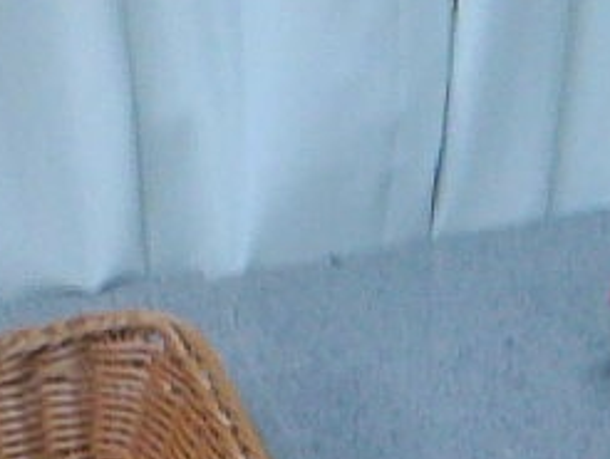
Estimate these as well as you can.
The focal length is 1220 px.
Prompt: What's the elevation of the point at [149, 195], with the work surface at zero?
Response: It's 4.6 centimetres up.

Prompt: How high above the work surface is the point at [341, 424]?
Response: It's 0.0 centimetres up.

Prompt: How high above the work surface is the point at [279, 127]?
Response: It's 9.0 centimetres up.

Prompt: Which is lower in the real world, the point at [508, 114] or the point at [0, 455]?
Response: It's the point at [0, 455].

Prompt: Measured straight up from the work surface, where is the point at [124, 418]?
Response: Its height is 3.5 centimetres.

